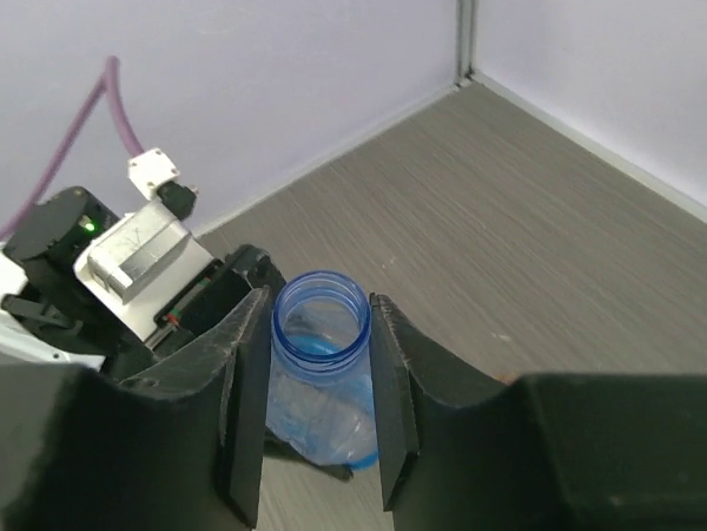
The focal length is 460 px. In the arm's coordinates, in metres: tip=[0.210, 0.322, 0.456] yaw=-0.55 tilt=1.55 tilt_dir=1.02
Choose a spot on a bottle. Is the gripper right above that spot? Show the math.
Bottle: pixel (338, 430)
Going straight down, the gripper lands at: (323, 303)
Error right in the image ≈ -0.012 m, after correcting for the viewing angle (in raw pixels, the point is right of the landing spot)
Error up in the image ≈ -0.012 m
Image right, in the arm's axes = (cos(yaw), sin(yaw)) = (cos(-0.55), sin(-0.55)) = (0.853, -0.523)
Image up, in the arm's axes = (-sin(yaw), cos(yaw)) = (0.523, 0.853)
Move = error right × image right + error up × image up = -0.012 × (0.853, -0.523) + (-0.012) × (0.523, 0.853) = (-0.017, -0.004) m
Target = tip + move = (0.210, 0.322) + (-0.017, -0.004) = (0.193, 0.318) m
Distance to move = √((-0.017)² + (-0.004)²) = 0.017 m
Lined up (within 0.02 m)? 0.017 < 0.02, so yes
